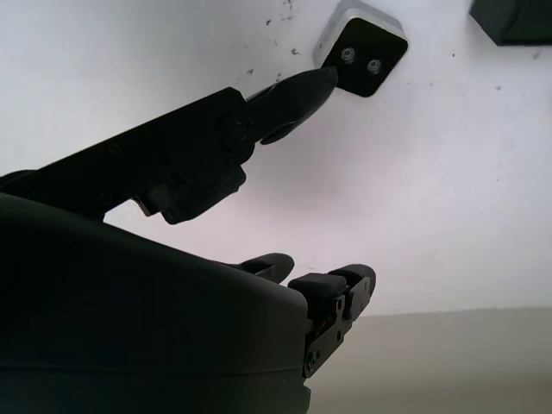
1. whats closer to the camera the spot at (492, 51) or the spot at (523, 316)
The spot at (492, 51)
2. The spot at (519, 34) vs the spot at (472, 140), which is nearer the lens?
The spot at (519, 34)
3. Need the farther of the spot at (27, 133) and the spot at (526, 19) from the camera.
The spot at (27, 133)
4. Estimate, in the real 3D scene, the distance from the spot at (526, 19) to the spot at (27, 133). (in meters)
0.323 m
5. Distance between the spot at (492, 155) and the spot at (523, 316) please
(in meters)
0.528 m
